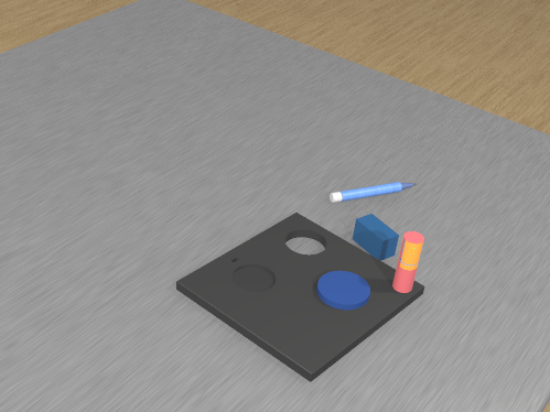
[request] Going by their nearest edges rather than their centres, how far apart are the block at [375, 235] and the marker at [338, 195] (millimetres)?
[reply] 63 millimetres.
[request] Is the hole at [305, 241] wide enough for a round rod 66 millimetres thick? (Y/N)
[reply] N.
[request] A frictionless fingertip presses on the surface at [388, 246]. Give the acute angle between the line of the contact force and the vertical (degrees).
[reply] 89°.
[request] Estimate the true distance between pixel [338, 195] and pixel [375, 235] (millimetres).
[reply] 105 millimetres.
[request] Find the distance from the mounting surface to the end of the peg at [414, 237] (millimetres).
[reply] 64 millimetres.
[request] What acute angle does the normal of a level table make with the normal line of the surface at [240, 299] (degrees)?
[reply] 0°.
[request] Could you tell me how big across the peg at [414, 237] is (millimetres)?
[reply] 21 millimetres.
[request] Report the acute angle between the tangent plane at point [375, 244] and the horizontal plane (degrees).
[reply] 89°.
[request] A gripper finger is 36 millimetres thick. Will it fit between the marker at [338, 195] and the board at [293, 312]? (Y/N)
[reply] Y.
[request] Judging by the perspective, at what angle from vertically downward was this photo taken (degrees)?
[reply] 56°.
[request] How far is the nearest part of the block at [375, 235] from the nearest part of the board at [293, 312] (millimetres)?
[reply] 10 millimetres.
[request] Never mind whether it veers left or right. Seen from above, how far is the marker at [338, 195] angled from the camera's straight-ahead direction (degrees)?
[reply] 63°.
